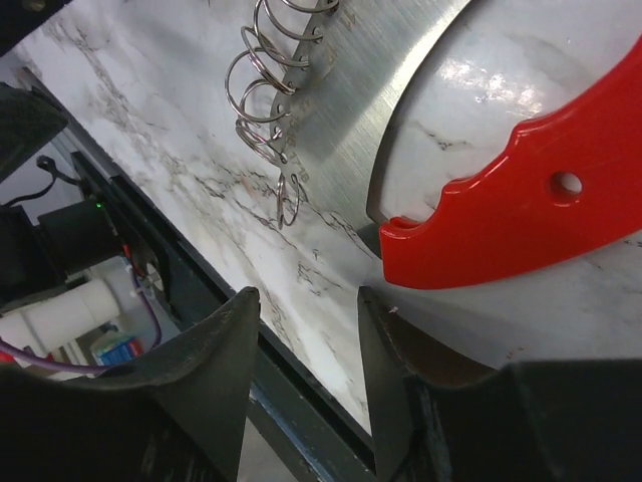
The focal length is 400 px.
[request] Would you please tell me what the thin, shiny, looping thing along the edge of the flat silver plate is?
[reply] It is a coil of silver metal wire.
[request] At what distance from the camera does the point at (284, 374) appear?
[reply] about 25.6 cm
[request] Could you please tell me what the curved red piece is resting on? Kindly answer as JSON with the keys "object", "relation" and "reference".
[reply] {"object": "curved red piece", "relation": "on", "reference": "white marbled surface with grey veins"}
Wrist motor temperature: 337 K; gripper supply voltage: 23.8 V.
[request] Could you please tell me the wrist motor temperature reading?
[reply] The wrist motor temperature reading is 337 K.
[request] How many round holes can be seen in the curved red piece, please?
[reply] One round hole.
